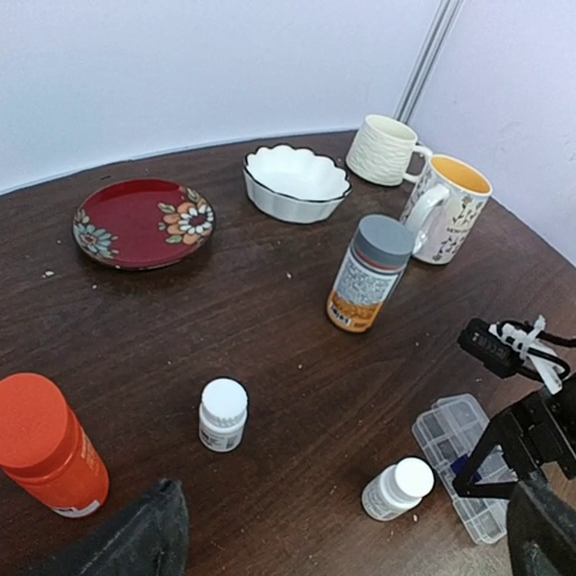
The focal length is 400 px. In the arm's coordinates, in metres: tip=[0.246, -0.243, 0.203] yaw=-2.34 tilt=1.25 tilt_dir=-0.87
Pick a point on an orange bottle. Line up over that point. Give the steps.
Orange bottle: pixel (30, 432)
Going straight down, the gripper lands: below the picture
Offset right in the picture ≈ -0.130 m
Offset up in the picture ≈ 0.030 m
Picture right, in the arm's axes = (cos(yaw), sin(yaw)) = (cos(-2.34), sin(-2.34)) = (-0.696, -0.718)
Picture up, in the arm's axes = (-sin(yaw), cos(yaw)) = (0.718, -0.696)
Move = offset right × picture right + offset up × picture up = -0.130 × (-0.696, -0.718) + 0.030 × (0.718, -0.696) = (0.112, 0.072) m
New position = tip + move = (0.246, -0.243) + (0.112, 0.072) = (0.358, -0.171) m
Distance to move = √(0.112² + 0.072²) = 0.133 m
Already lined up (within 0.02 m)? 0.133 ≥ 0.02, so no
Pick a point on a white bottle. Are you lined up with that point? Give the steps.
White bottle: pixel (399, 489)
Going straight down, the gripper lands: below the picture
Offset right in the picture ≈ 0.074 m
Offset up in the picture ≈ 0.060 m
Picture right, in the arm's axes = (cos(yaw), sin(yaw)) = (cos(-2.34), sin(-2.34)) = (-0.696, -0.718)
Picture up, in the arm's axes = (-sin(yaw), cos(yaw)) = (0.718, -0.696)
Move = offset right × picture right + offset up × picture up = 0.074 × (-0.696, -0.718) + 0.060 × (0.718, -0.696) = (-0.008, -0.095) m
New position = tip + move = (0.246, -0.243) + (-0.008, -0.095) = (0.238, -0.338) m
Distance to move = √((-0.008)² + (-0.095)²) = 0.095 m
Lined up (within 0.02 m)? 0.095 ≥ 0.02, so no
